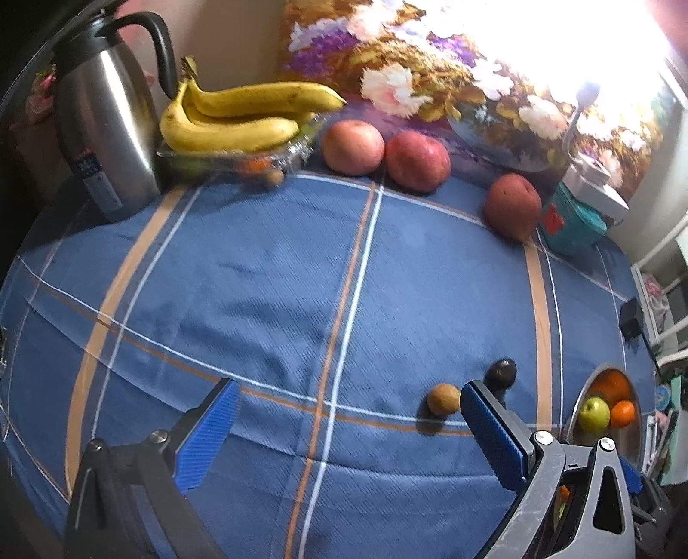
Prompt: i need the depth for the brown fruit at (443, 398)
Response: 6.7 inches.

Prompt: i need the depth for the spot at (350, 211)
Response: 10.2 inches.

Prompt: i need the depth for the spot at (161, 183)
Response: 9.7 inches.

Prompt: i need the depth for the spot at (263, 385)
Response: 7.1 inches.

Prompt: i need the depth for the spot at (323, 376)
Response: 7.4 inches.

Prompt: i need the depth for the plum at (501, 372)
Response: 7.4 inches.

